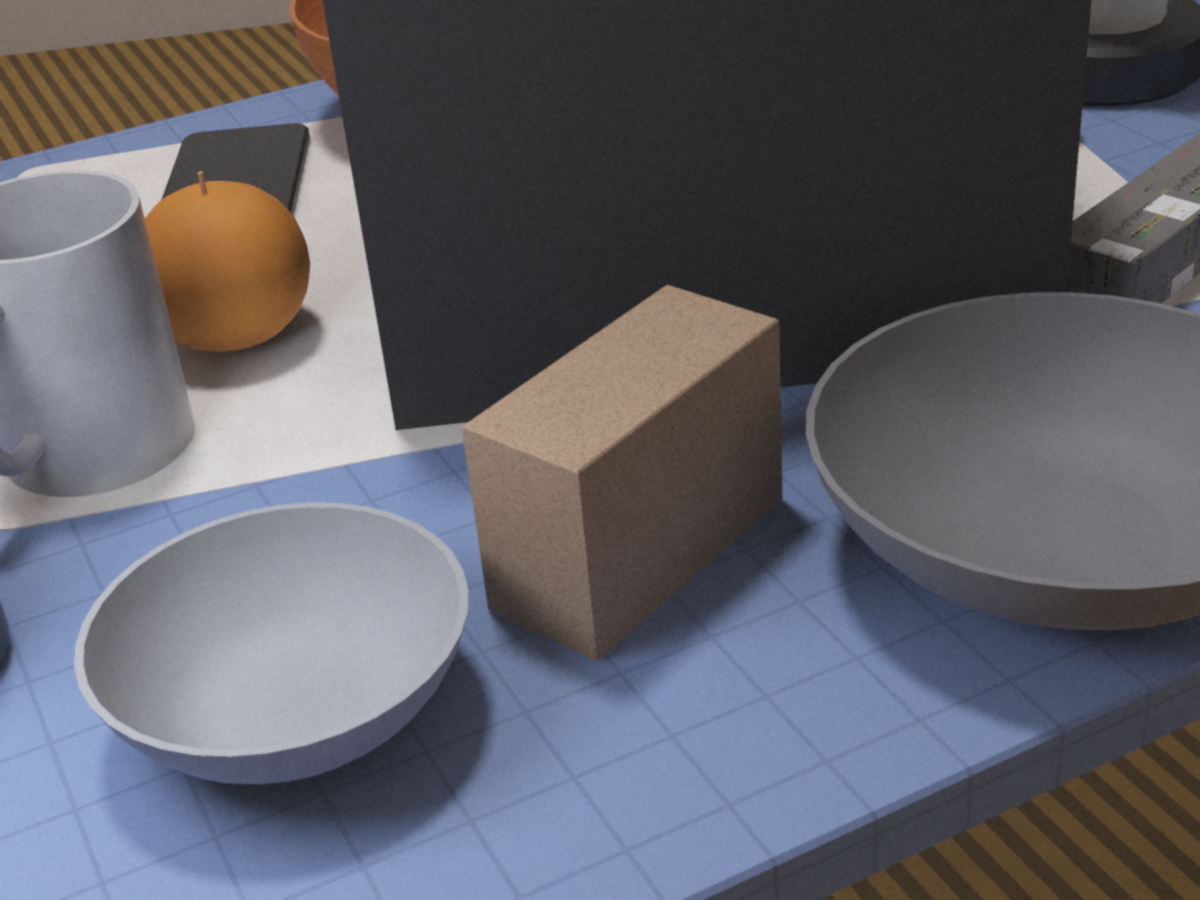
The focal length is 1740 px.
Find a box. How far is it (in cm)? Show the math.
Pixel: (626, 467)
Opposite edges: (484, 583), (778, 325)
Apparent span = √((778 − 484)² + (583 − 325)²) = 391 px
True span ≈ 14.8 cm
Distance from the camera = focal length × true span ÷ apparent span = 1740 × 14.8 ÷ 391 = 65.9 cm
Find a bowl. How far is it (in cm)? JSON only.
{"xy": [1025, 455], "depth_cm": 71.2}
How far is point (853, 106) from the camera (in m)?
0.705
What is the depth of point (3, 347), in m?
0.708
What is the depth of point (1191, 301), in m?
0.813
